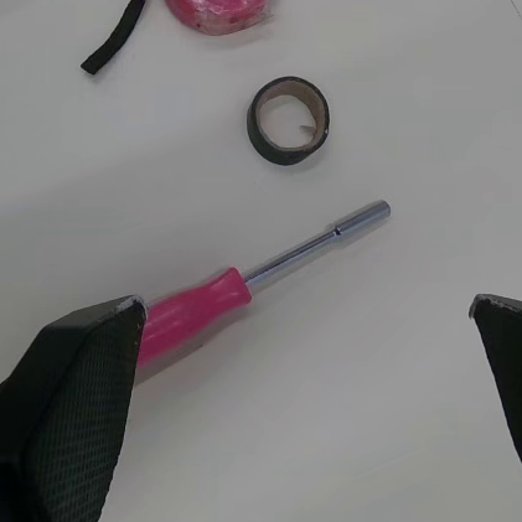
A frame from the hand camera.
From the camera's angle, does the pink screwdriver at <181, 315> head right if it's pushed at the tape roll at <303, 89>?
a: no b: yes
b
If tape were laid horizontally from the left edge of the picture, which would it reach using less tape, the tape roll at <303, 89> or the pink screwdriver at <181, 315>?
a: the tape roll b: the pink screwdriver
b
